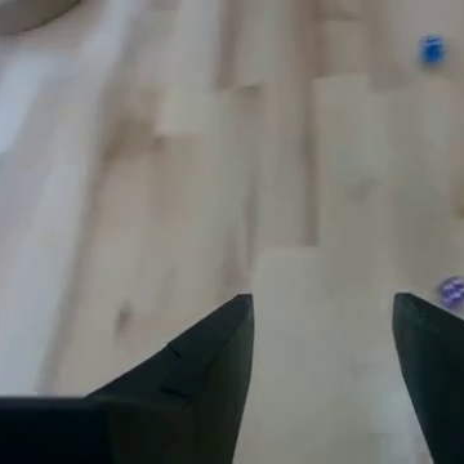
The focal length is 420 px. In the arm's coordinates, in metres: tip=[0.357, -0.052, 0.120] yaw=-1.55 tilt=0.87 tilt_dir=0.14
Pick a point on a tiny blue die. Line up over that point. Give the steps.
Tiny blue die: pixel (431, 49)
Going straight down, the gripper lands at: (342, 391)
Gap right in the picture ≈ 0.086 m
Gap up in the picture ≈ 0.252 m
Picture right, in the arm's axes = (cos(yaw), sin(yaw)) = (cos(-1.55), sin(-1.55)) = (0.021, -1.000)
Picture up, in the arm's axes = (-sin(yaw), cos(yaw)) = (1.000, 0.021)
Move = gap right × picture right + gap up × picture up = 0.086 × (0.021, -1.000) + 0.252 × (1.000, 0.021) = (0.254, -0.081) m
New position = tip + move = (0.357, -0.052) + (0.254, -0.081) = (0.611, -0.133) m
Distance to move = √(0.254² + (-0.081)²) = 0.267 m
Lined up already (within 0.02 m)? 0.267 ≥ 0.02, so no
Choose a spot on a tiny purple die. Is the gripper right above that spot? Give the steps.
Tiny purple die: pixel (454, 291)
Going straight down, the gripper lands at: (342, 391)
Gap right in the picture ≈ 0.066 m
Gap up in the picture ≈ 0.051 m
Picture right, in the arm's axes = (cos(yaw), sin(yaw)) = (cos(-1.55), sin(-1.55)) = (0.021, -1.000)
Picture up, in the arm's axes = (-sin(yaw), cos(yaw)) = (1.000, 0.021)
Move = gap right × picture right + gap up × picture up = 0.066 × (0.021, -1.000) + 0.051 × (1.000, 0.021) = (0.052, -0.065) m
New position = tip + move = (0.357, -0.052) + (0.052, -0.065) = (0.409, -0.117) m
Distance to move = √(0.052² + (-0.065)²) = 0.083 m
Lined up (within 0.02 m)? 0.083 ≥ 0.02, so no
